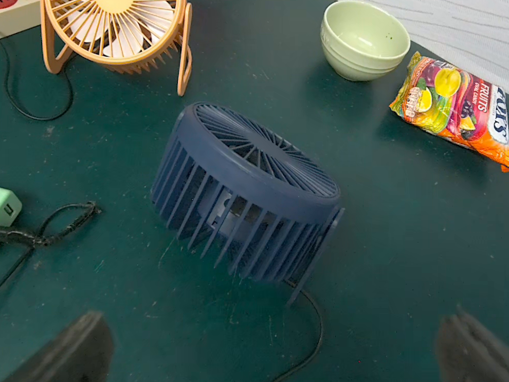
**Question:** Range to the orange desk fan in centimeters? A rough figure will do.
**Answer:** 35

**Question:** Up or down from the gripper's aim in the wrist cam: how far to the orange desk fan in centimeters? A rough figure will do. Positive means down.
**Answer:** -4

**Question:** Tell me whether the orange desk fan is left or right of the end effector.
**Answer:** left

